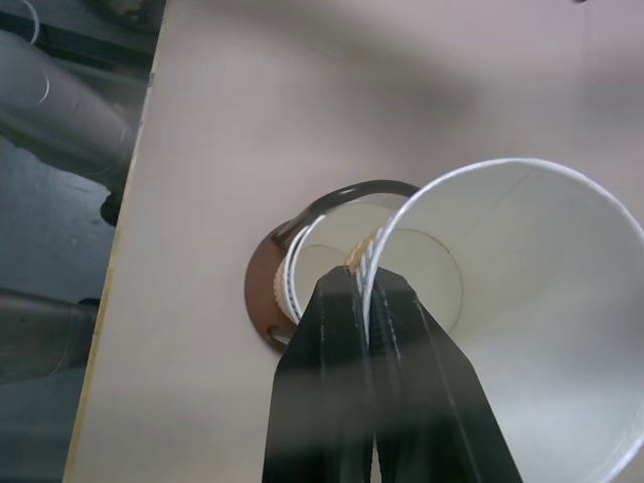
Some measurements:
Judging by eye, point (115, 335) is 24.7 centimeters from the camera.
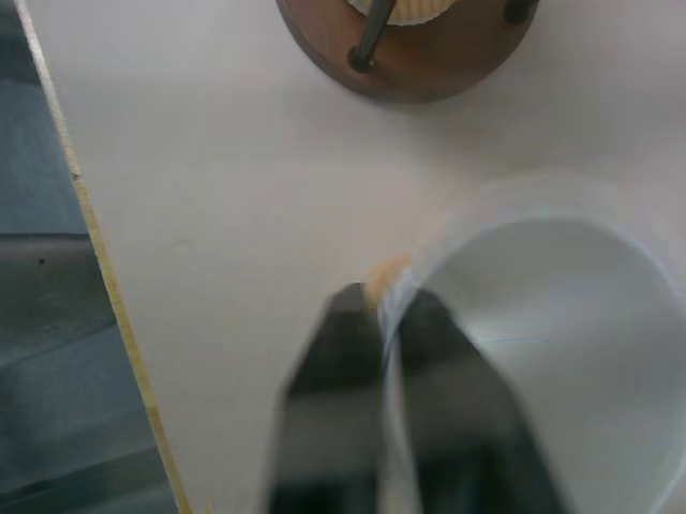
Judging by eye, point (404, 119) is 16.3 centimeters from the camera.
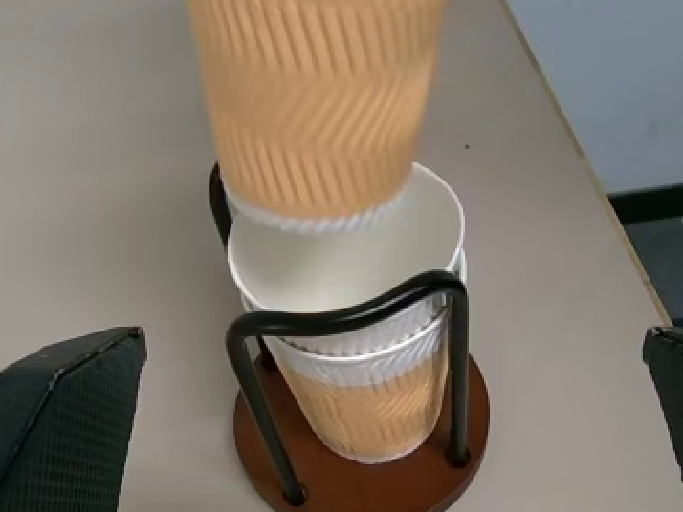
Judging by eye, point (502, 46) is 45.5 centimeters from the camera.
